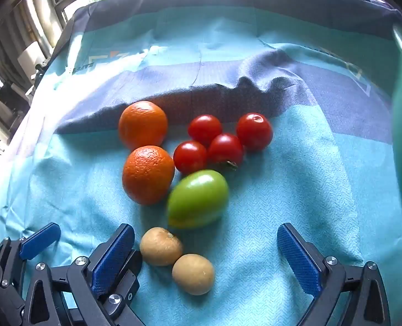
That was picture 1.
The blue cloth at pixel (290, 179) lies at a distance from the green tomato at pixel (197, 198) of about 7 centimeters.
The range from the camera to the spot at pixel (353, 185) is 11 centimeters.
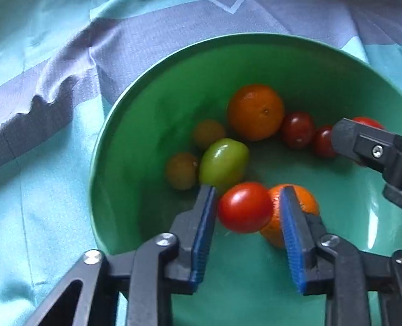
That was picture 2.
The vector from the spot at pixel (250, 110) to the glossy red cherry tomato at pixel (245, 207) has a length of 9 centimeters.
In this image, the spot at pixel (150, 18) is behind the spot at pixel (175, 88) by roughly 13 centimeters.
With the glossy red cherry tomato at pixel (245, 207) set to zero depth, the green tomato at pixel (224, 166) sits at 5 centimeters.
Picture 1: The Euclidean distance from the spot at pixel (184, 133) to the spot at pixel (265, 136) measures 7 centimeters.
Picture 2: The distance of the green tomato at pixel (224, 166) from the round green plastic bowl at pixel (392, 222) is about 13 centimeters.
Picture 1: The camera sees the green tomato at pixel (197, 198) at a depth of 10 centimeters.
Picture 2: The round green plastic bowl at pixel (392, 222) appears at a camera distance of 13 centimeters.
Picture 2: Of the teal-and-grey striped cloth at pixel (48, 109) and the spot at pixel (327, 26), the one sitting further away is the spot at pixel (327, 26).
